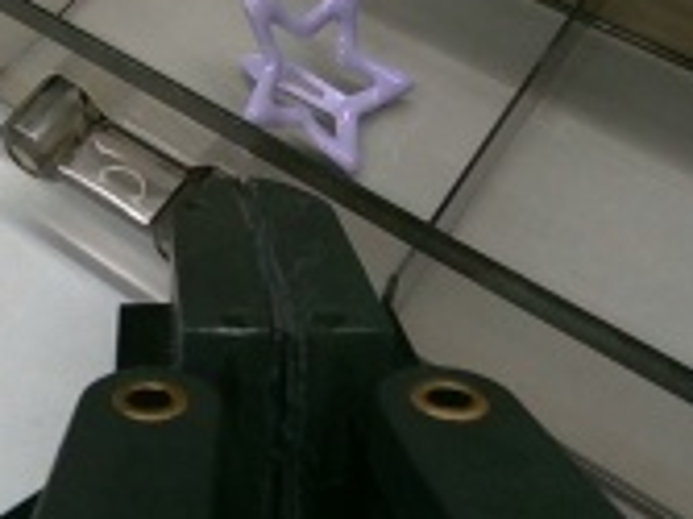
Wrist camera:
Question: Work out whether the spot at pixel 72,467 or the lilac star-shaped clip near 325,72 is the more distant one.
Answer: The lilac star-shaped clip near 325,72.

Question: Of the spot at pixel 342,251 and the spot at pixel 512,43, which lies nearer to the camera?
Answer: The spot at pixel 342,251.

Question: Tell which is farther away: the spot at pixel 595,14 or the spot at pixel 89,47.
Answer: The spot at pixel 595,14.

